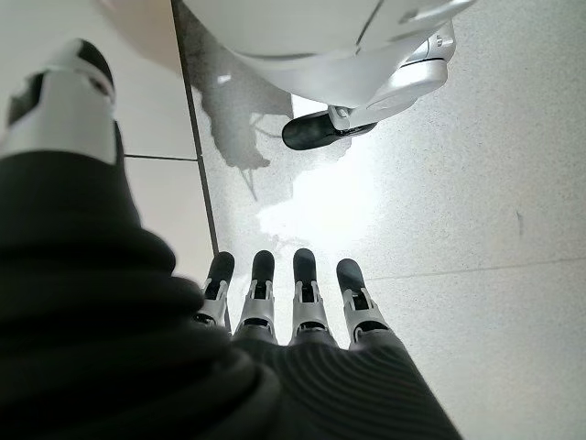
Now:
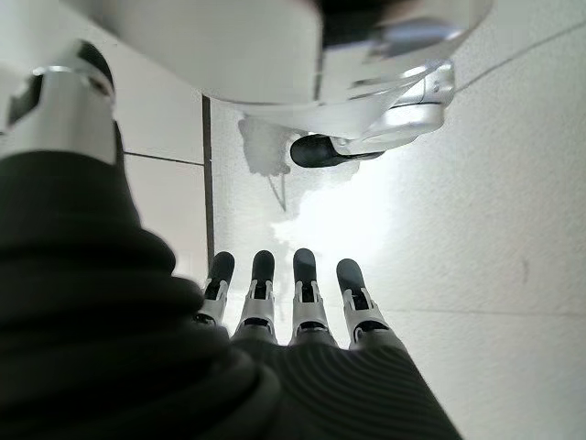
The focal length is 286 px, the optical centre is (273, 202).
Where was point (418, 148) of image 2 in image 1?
[408, 117]
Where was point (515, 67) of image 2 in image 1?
[494, 25]
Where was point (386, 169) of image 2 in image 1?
[378, 142]
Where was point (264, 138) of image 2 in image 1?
[253, 126]
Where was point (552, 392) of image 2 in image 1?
[555, 334]
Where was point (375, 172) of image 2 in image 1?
[368, 147]
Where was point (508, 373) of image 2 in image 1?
[513, 322]
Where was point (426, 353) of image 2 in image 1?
[434, 314]
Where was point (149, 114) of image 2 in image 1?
[139, 112]
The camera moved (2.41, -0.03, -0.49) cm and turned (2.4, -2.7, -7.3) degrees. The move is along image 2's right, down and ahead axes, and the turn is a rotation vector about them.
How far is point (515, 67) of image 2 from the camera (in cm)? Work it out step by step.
Same point in image 1: (494, 25)
Lens distortion: too large to triangulate
Estimated depth: about 54.1 cm
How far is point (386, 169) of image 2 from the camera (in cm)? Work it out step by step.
Same point in image 1: (378, 142)
Lens distortion: small
Corrected for the turn = (378, 142) rotated by (-2.4, 2.7, 7.3) degrees = (399, 168)
Shift in x = 399 - 386 = 13 px
Pixels from centre = 399 - 273 = 126 px
Depth = (focal length * move right - pixels from centre * move ahead) / shift = (286 * 2.41 - 126 * (-0.49)) / 13 = (689.26 - (-61.74)) / 13 = 751 / 13 = 57.8 cm
